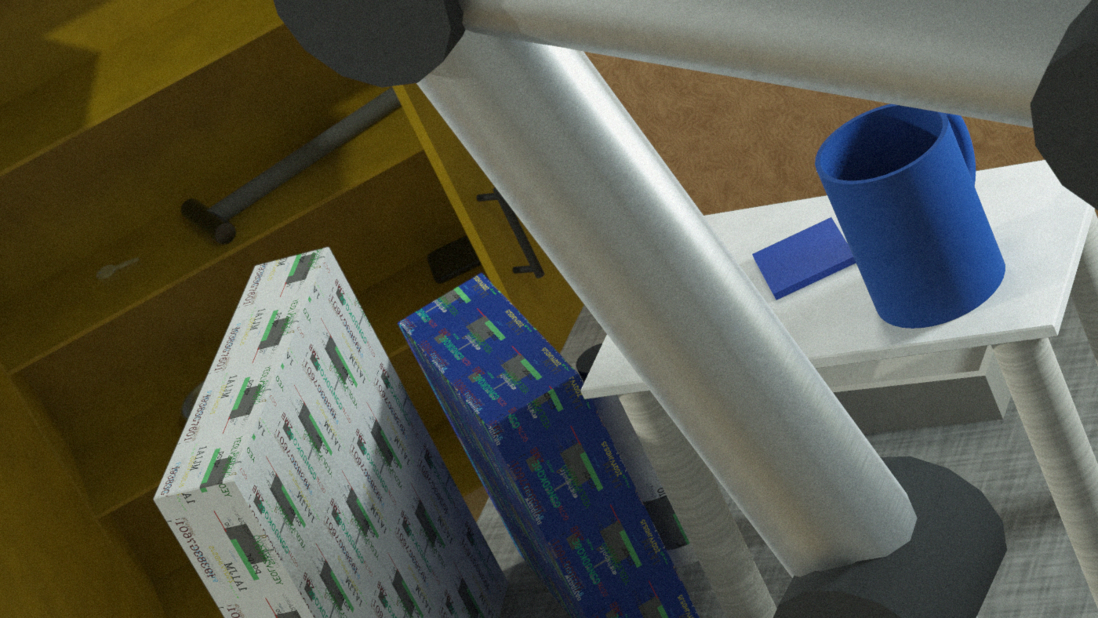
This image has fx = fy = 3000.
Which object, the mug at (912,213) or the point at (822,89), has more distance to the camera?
The mug at (912,213).
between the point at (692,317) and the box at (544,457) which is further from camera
The box at (544,457).
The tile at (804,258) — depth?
1.72 meters.
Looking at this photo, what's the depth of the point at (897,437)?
1.95 meters.
